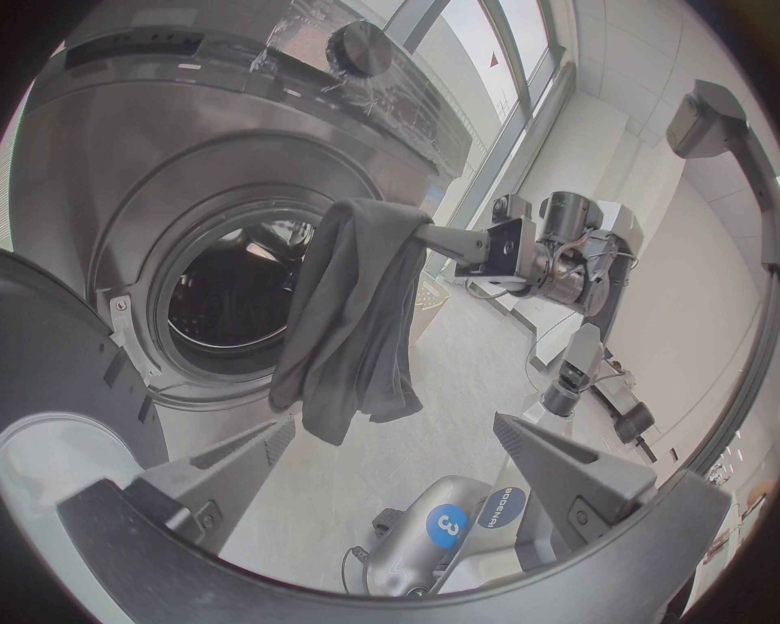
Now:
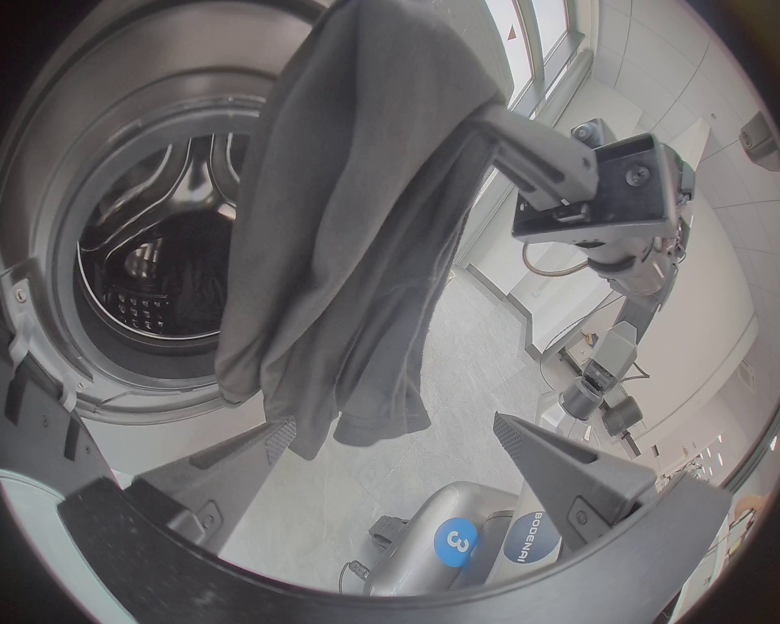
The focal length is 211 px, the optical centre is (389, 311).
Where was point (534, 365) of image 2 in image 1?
[539, 377]
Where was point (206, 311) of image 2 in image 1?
[241, 328]
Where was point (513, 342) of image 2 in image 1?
[517, 356]
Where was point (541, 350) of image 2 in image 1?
[546, 362]
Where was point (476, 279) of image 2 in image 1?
[480, 297]
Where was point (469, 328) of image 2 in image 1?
[472, 343]
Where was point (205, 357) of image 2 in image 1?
[243, 361]
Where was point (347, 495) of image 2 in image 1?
[354, 491]
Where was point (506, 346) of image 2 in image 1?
[509, 359]
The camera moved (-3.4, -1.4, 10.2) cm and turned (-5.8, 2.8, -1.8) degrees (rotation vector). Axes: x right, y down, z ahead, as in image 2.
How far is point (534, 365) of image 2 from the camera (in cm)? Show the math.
Match in image 1: (539, 377)
Lens distortion: too large to triangulate
Depth by eye ~ 155.3 cm
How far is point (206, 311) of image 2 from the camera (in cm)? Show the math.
Match in image 1: (241, 328)
Lens distortion: too large to triangulate
Depth by eye ~ 28.1 cm
